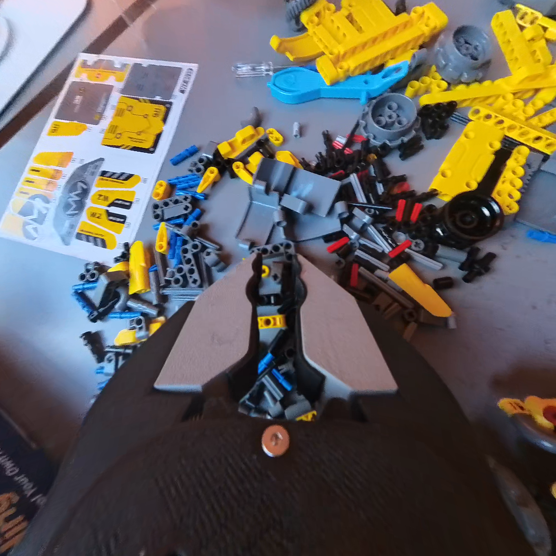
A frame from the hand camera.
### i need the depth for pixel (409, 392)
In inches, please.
2.5 in

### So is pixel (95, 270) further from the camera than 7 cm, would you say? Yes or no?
Yes

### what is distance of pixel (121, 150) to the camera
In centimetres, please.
20.0 cm

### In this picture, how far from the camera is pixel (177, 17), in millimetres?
220 mm

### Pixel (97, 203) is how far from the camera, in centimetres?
19.3 cm

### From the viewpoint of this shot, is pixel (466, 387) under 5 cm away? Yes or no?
No

